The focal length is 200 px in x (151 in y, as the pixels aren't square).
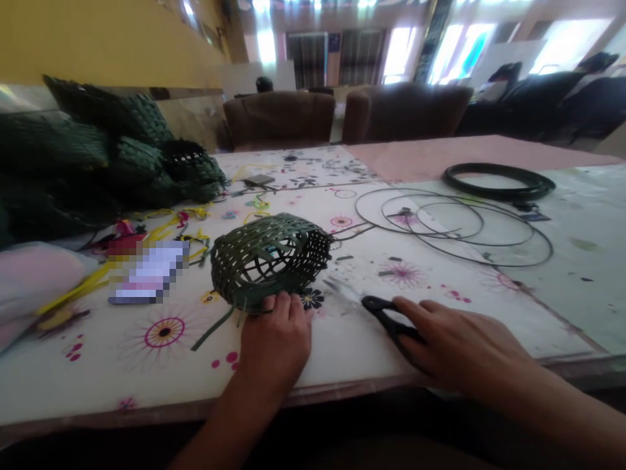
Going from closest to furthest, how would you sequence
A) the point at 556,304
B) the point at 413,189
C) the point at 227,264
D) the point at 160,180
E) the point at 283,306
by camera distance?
the point at 227,264
the point at 283,306
the point at 556,304
the point at 160,180
the point at 413,189

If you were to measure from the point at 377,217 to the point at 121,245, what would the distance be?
0.57m

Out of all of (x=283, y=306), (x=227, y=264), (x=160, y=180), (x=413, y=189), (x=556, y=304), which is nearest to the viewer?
(x=227, y=264)

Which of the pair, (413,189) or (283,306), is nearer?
(283,306)

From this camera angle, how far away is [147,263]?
1.134 ft

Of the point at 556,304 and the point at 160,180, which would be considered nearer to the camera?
the point at 556,304

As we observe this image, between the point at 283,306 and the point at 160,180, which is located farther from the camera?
the point at 160,180

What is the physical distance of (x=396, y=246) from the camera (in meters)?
0.42

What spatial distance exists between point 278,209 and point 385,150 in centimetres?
78.1

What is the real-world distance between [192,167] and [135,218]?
0.25 meters

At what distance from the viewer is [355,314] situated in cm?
29.4

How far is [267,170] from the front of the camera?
81.8cm

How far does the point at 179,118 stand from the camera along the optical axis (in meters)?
1.37

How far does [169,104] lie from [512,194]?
6.269 feet

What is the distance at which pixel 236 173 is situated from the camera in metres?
0.78

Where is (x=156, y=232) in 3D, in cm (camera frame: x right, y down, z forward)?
(-37.9, -0.7, 47.0)

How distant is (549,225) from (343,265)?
19.40 inches

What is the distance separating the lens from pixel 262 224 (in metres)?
0.24

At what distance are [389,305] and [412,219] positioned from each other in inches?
12.26

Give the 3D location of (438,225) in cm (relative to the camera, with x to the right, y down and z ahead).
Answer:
(28.2, -2.8, 47.7)

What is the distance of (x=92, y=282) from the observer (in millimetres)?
335

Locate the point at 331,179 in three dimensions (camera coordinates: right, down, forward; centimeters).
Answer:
(6.4, -25.3, 72.1)

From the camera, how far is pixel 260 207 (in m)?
0.56
